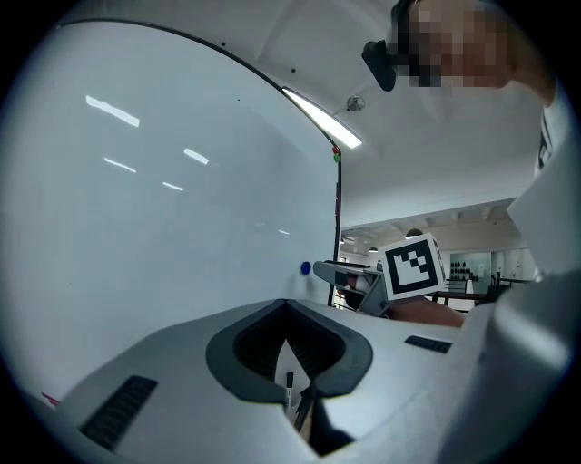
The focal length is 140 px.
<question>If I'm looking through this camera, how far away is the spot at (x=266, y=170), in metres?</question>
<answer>Around 0.242 metres.</answer>
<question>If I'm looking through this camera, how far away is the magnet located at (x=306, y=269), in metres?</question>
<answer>Around 0.302 metres.</answer>
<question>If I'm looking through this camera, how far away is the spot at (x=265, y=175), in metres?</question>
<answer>Around 0.240 metres.</answer>
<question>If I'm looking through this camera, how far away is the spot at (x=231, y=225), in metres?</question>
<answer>Around 0.194 metres.</answer>
